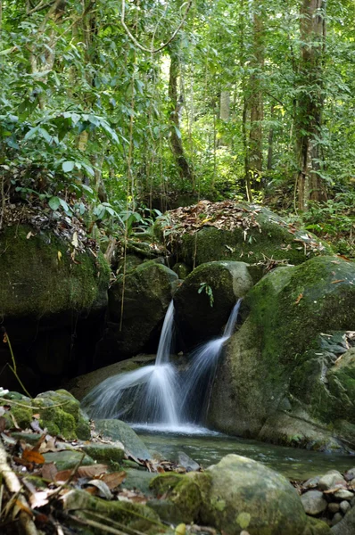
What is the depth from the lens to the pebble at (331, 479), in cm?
372.5
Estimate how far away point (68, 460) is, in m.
2.809
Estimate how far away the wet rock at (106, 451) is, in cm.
335.7
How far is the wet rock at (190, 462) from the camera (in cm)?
431.2
